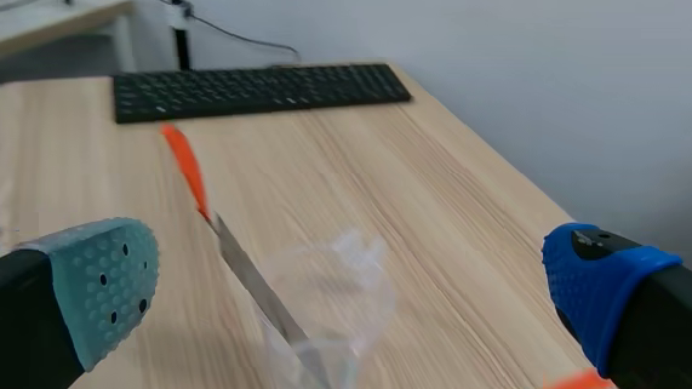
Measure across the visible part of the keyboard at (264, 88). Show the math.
Real size ≈ 41.2 cm
Endpoints: (114, 99), (398, 79)
Size in pixels = √((398 - 114)² + (99 - 79)²) = 285 px
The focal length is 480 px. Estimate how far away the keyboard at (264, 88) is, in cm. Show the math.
Depth = focal length · real size / size in pixels = 480 · 41.2 / 285 = 69.4 cm
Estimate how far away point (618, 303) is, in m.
0.088
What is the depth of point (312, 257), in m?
0.350
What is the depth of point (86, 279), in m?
0.087
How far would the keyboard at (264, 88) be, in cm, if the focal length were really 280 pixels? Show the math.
Depth = focal length · real size / size in pixels = 280 · 41.2 / 285 = 40.5 cm
